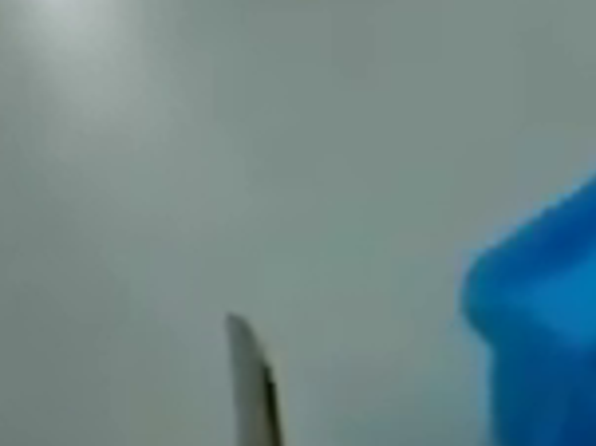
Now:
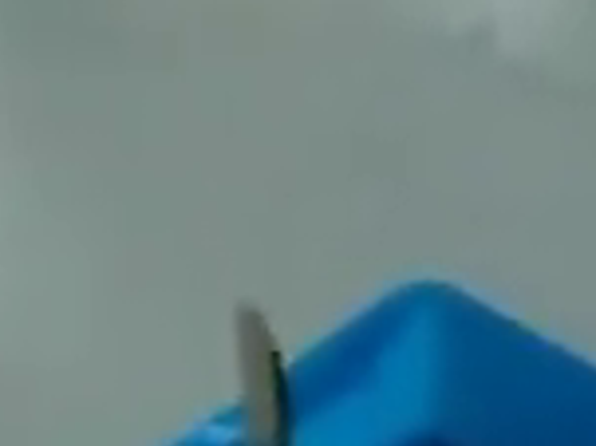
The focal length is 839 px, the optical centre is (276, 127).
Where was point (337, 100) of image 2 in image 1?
out of view
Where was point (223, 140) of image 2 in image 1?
out of view
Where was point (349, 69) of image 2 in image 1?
out of view
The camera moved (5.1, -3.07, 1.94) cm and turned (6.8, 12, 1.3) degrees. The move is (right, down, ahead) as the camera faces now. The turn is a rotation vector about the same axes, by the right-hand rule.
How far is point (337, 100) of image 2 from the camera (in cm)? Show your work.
In image 1: out of view, so can't triangulate
Estimated depth ≈ 41.2 cm
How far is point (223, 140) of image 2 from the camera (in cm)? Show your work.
In image 1: out of view, so can't triangulate
Estimated depth ≈ 38.6 cm
